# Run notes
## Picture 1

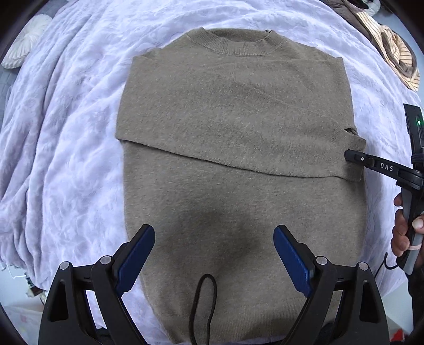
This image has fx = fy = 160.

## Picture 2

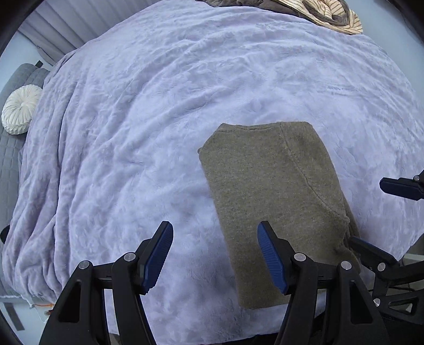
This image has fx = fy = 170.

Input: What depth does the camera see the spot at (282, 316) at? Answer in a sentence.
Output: I'd say 17 cm.
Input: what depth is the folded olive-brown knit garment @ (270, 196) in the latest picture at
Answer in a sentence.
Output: The camera is 22 cm from the folded olive-brown knit garment @ (270, 196) in the latest picture.
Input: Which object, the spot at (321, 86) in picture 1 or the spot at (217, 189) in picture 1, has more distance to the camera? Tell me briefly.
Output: Looks like the spot at (321, 86) in picture 1.
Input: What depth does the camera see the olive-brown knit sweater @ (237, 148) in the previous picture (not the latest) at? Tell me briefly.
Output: 21 cm from the camera.
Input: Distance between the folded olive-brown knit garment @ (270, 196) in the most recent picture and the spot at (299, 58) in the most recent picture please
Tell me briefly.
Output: Best guess: 36 cm.
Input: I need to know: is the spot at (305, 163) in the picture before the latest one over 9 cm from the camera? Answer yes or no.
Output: yes
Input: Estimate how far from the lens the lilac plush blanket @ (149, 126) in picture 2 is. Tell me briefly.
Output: Roughly 34 cm.
